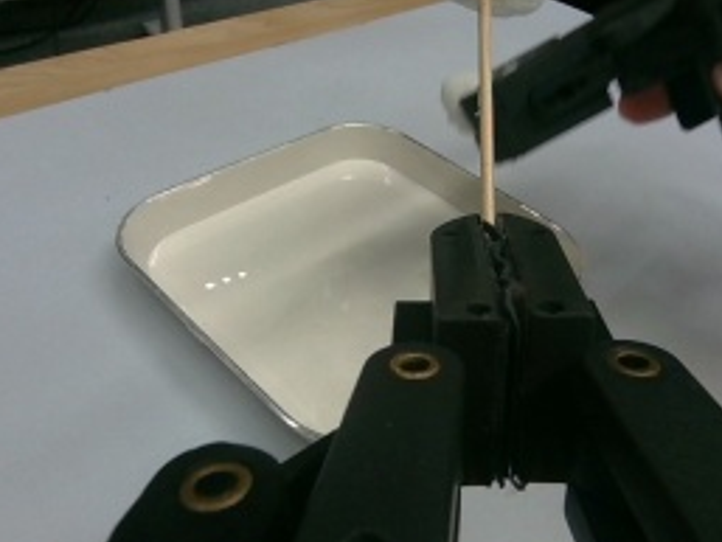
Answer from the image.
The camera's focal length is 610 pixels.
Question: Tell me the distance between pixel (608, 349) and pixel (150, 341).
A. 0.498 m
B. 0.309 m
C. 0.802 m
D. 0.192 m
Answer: D. 0.192 m

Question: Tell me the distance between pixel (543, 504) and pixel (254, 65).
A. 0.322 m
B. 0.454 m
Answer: A. 0.322 m

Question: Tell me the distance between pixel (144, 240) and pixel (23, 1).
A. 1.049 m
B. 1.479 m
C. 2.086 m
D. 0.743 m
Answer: C. 2.086 m

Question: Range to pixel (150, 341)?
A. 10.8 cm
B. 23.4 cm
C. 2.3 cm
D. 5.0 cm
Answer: B. 23.4 cm

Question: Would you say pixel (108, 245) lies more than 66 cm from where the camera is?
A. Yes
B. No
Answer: B. No

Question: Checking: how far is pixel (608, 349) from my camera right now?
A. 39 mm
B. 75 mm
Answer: B. 75 mm

